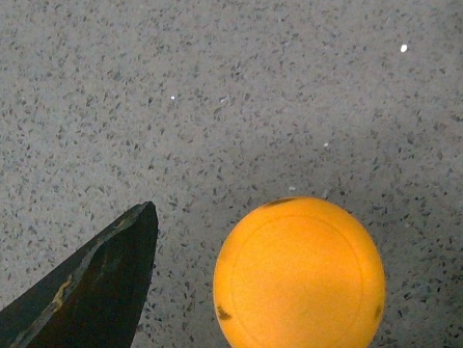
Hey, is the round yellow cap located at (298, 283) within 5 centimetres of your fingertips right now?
Yes.

